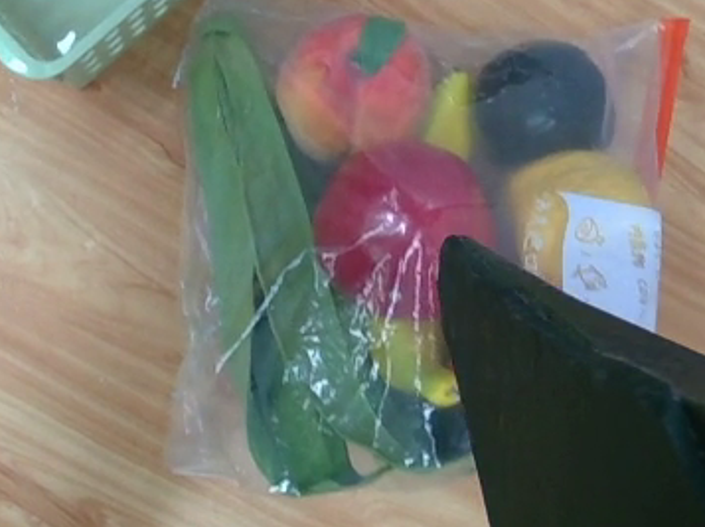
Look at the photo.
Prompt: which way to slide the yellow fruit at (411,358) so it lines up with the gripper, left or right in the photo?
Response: left

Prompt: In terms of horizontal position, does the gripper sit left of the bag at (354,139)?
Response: yep

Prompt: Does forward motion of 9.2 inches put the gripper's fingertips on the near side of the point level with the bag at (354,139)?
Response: nope

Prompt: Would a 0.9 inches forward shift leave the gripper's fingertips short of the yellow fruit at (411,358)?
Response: yep

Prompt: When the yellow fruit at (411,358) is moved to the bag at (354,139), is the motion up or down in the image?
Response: up

